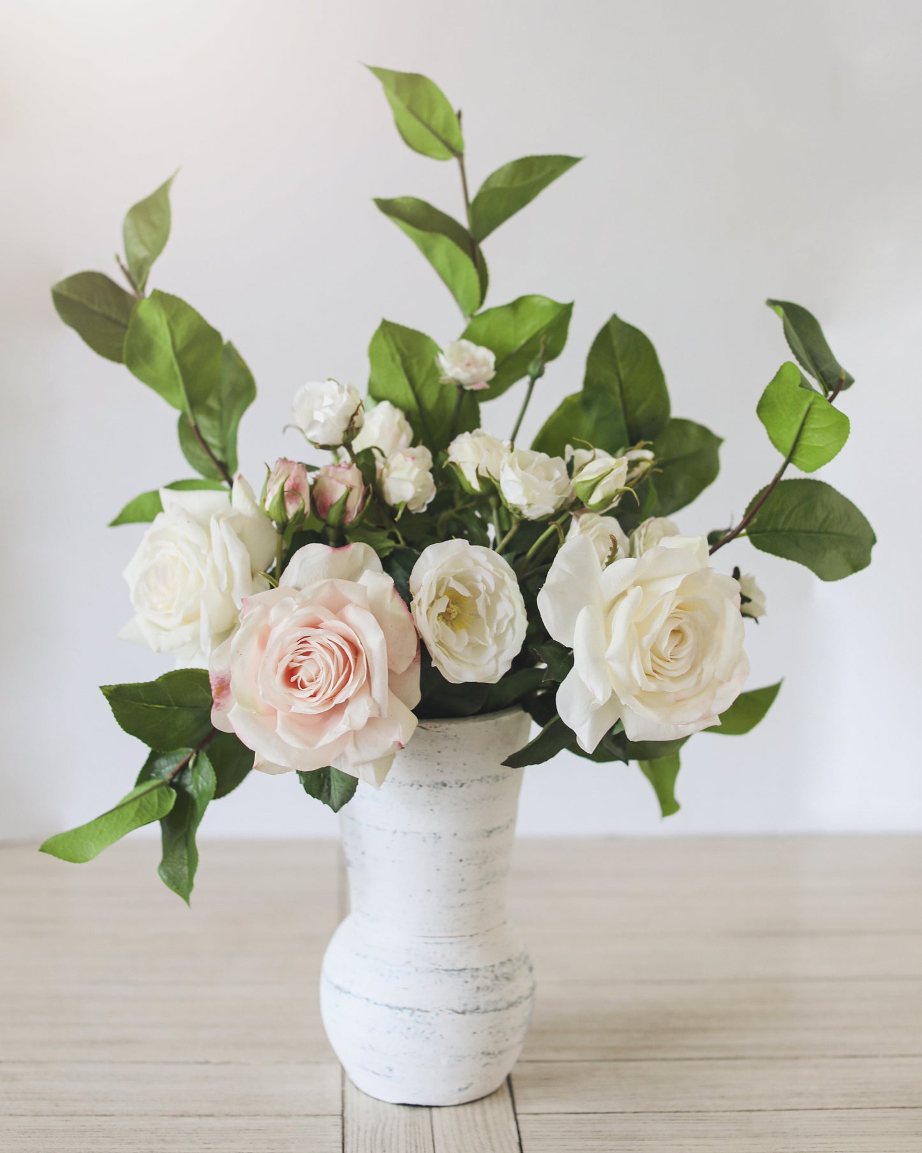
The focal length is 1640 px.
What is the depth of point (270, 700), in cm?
78.3
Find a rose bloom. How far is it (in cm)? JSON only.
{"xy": [321, 666], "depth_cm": 78.0}
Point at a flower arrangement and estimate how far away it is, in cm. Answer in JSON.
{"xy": [439, 535], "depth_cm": 91.1}
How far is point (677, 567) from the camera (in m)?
0.798
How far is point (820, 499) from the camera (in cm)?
91.5
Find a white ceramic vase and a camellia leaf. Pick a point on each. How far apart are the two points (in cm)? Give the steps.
White ceramic vase: pixel (431, 920), depth ≈ 91.8 cm
Camellia leaf: pixel (113, 823), depth ≈ 86.7 cm
Gap across the image ≈ 17.9 cm
Depth gap = 91.8 − 86.7 = 5.1 cm
Total distance = √(gap across the image² + depth gap²) = √(17.9² + 5.1²) = 18.6 cm
